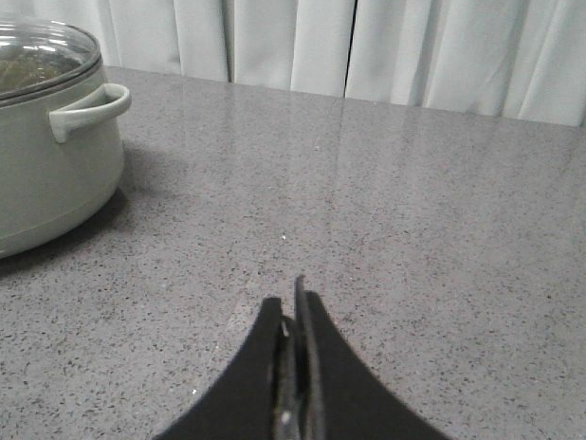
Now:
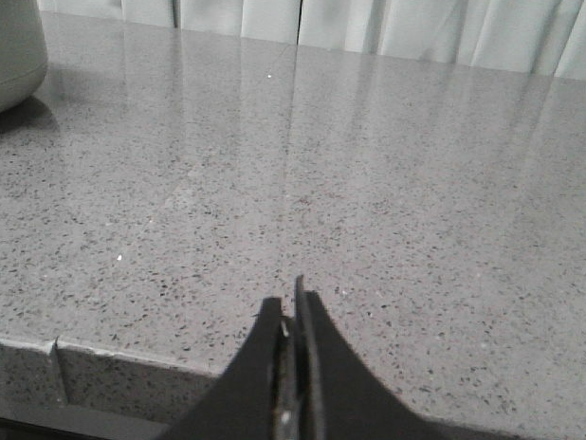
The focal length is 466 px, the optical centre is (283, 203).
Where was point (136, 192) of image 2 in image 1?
[203, 311]
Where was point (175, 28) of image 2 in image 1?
[230, 83]
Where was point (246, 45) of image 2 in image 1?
[295, 101]
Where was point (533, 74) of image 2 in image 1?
[582, 128]
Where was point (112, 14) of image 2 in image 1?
[171, 69]
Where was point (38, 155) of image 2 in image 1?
[120, 265]
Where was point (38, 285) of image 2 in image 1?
[132, 424]
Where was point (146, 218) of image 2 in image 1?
[213, 343]
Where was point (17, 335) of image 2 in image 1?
out of view
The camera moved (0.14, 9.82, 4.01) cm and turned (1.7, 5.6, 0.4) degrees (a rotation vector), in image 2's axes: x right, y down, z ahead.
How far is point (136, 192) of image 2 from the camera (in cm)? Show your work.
Match in image 1: (203, 311)
Lens distortion: small
Without the rotation = (203, 311) rotated by (-1.7, -5.6, -0.4) degrees = (155, 329)
Parallax in y = 329 - 192 = 137 px
Pixels from centre = 329 - 203 = 126 px
Depth = (focal length * move down - pixels from centre * move ahead) / parallax = (466 * 9.82 - 126 * 4.01) / 137 = (4576.12 - 505.26) / 137 = 4070.86 / 137 = 29.7 cm
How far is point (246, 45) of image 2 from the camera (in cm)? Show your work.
Match in image 1: (295, 101)
Lens distortion: small
Without the rotation = (295, 101) rotated by (-1.7, -5.6, -0.4) degrees = (249, 115)
Parallax in y = 115 - 45 = 70 px
Pixels from centre = 115 - 203 = -88 px
Depth = (focal length * move down - pixels from centre * move ahead) / parallax = (466 * 9.82 - (-88) * 4.01) / 70 = (4576.12 - (-352.88)) / 70 = 4929 / 70 = 70.4 cm
